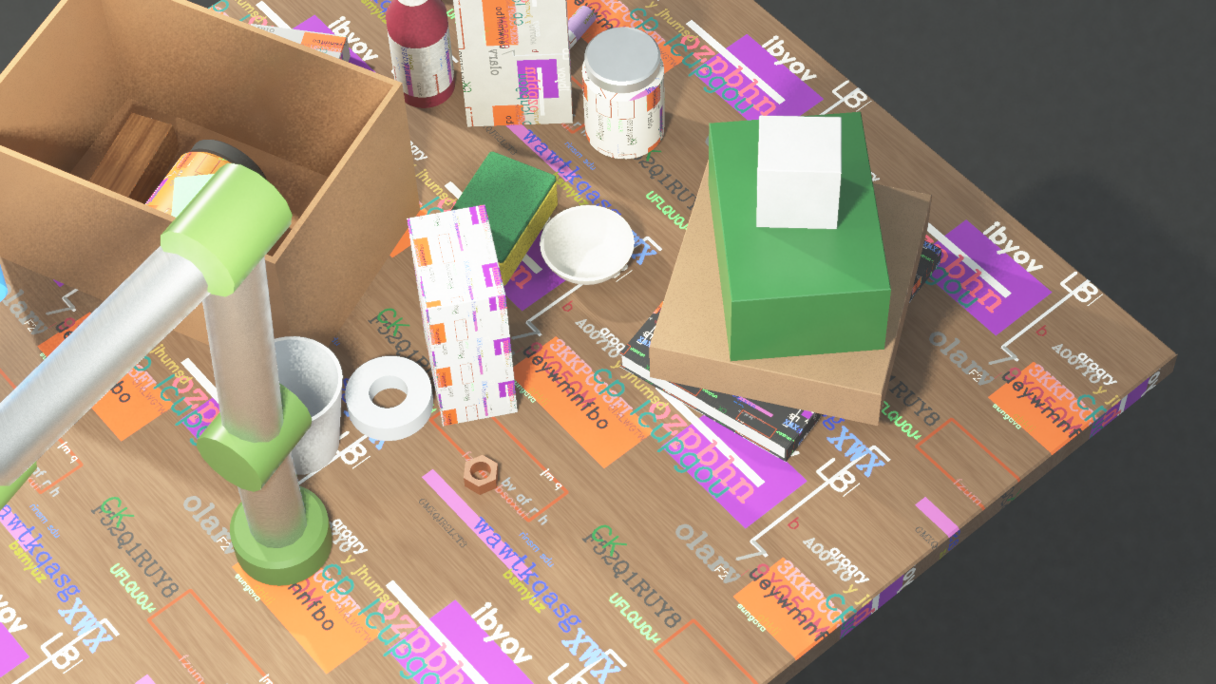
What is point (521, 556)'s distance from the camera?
6.597ft

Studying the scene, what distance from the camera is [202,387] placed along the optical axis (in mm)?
2108

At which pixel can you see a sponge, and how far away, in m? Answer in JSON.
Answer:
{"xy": [511, 205], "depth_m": 2.155}

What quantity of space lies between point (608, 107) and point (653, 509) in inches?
14.21

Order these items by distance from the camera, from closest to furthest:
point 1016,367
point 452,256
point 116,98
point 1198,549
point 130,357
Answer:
1. point 130,357
2. point 452,256
3. point 1016,367
4. point 116,98
5. point 1198,549

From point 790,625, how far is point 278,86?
0.63m

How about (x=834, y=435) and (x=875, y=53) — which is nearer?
(x=834, y=435)

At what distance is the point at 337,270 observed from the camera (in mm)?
2086

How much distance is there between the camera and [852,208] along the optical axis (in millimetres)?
2007

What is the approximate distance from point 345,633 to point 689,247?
1.383 feet

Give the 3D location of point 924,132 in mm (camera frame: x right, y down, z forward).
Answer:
(374, -247, 3018)

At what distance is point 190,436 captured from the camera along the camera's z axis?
6.828 ft

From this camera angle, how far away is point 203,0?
3.16m

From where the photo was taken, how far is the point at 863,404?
2.03 m

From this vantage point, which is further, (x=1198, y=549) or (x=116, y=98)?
(x=1198, y=549)

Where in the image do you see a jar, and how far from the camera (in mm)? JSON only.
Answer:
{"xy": [623, 93], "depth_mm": 2157}

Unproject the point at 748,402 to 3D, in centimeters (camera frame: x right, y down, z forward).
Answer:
(11.3, 4.9, 206.2)

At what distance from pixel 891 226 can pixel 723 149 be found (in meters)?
0.16

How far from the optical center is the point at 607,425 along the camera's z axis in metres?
2.08
